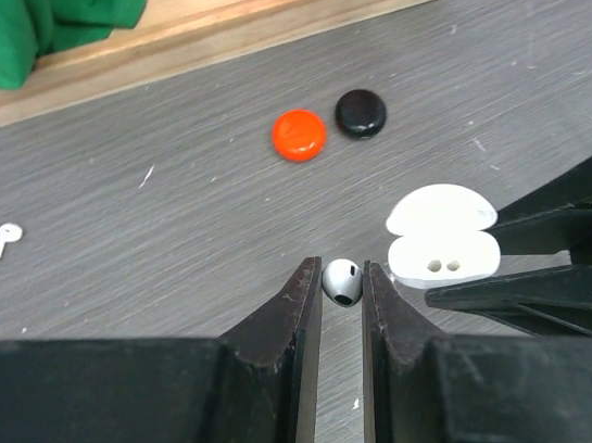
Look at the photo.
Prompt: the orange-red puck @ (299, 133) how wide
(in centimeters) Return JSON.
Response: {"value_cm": 4.8}

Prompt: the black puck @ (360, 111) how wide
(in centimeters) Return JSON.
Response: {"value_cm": 4.6}

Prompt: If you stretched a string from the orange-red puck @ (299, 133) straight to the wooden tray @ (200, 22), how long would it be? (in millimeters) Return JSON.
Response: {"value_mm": 133}

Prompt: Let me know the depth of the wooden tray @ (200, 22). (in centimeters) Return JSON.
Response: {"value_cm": 37.9}

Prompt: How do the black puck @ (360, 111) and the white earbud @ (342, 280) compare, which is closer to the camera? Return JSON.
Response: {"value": "white earbud"}

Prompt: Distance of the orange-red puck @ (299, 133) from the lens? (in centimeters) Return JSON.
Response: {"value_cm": 38.2}

